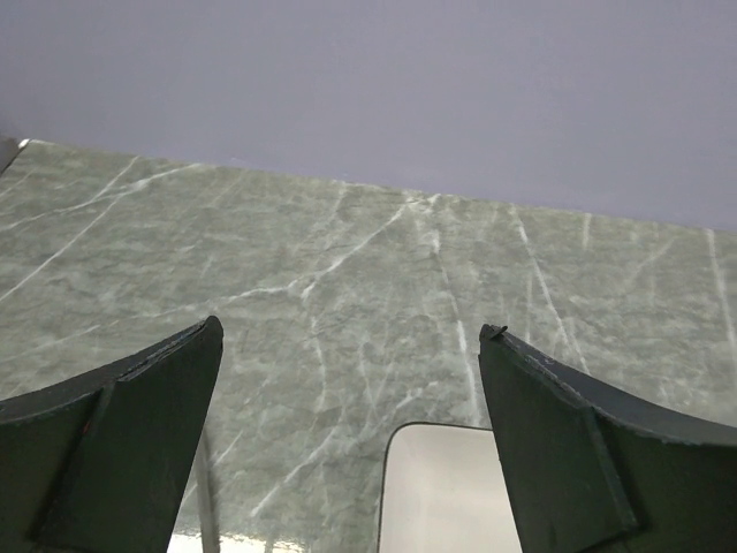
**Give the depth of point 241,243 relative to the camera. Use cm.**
about 43.2 centimeters

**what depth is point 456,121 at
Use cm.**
about 44.6 centimeters

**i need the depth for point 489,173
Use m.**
about 0.490 meters

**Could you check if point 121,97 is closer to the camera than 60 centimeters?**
yes

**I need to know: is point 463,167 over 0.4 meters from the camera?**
yes

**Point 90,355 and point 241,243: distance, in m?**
about 0.158 meters

